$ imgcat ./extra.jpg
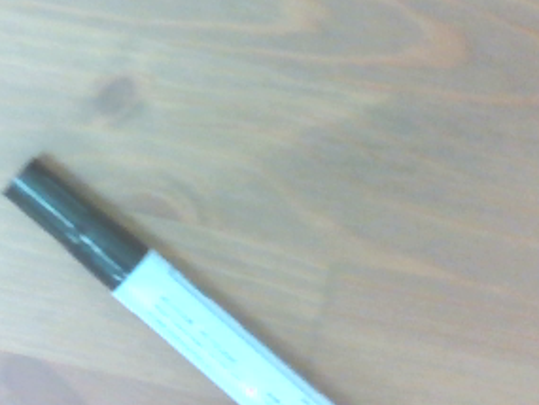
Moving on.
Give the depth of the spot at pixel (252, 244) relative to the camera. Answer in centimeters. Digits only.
30.4
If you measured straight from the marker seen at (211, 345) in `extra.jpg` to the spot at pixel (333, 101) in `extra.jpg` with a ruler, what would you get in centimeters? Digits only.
7.1
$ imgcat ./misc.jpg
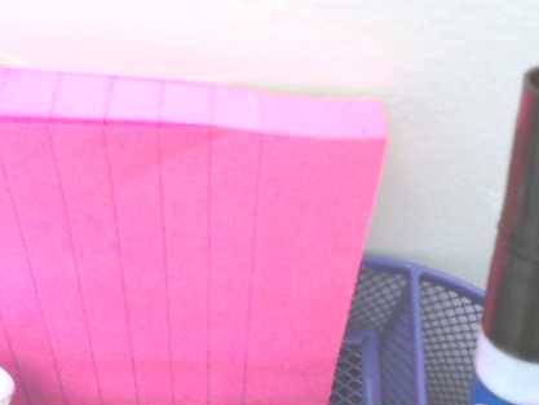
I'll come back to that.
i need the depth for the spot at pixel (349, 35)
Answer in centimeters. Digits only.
12.6
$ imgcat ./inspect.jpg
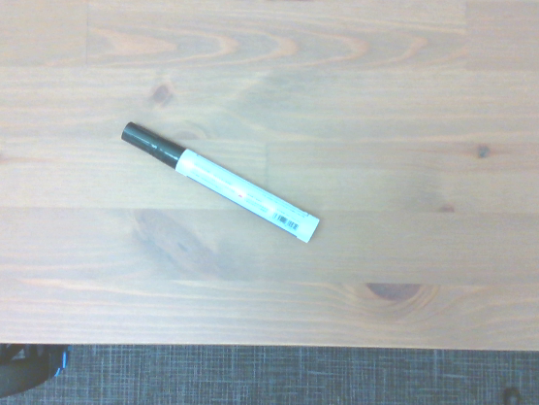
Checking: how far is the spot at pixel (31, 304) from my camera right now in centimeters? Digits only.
36.6
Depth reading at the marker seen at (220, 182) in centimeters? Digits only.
35.3
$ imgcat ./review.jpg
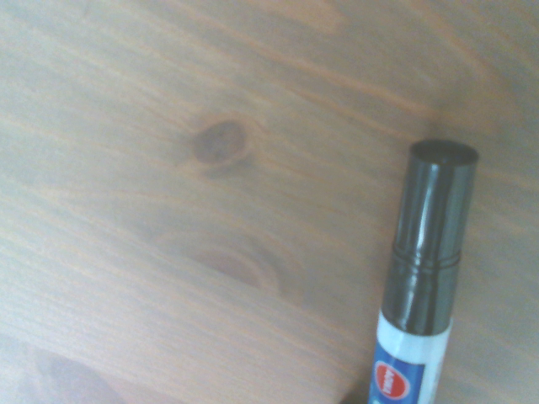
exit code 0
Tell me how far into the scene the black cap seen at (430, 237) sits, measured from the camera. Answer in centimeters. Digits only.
10.1
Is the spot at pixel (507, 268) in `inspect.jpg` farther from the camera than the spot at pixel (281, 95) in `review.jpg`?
Yes
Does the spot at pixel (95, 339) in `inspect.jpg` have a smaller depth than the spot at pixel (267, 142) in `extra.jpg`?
No
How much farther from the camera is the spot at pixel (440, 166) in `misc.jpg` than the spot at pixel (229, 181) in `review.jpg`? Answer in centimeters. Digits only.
4.5
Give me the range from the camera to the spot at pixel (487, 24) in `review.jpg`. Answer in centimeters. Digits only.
9.3
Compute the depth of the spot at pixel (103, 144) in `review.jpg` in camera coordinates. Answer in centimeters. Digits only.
10.5
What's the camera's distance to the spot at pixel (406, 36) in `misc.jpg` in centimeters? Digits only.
12.7
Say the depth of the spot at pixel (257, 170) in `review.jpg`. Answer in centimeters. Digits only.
10.7
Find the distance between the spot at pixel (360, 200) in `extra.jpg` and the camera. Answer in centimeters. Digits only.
30.6
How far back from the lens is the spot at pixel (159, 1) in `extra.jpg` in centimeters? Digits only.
29.5
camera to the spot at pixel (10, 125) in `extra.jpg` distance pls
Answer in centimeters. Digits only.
29.4
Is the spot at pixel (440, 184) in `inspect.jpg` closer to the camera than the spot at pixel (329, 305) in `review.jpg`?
No
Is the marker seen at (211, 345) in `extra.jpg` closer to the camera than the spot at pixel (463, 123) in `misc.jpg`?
No
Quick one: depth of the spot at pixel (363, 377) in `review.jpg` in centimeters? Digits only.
13.6
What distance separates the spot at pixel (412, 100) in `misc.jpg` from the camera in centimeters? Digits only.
13.8
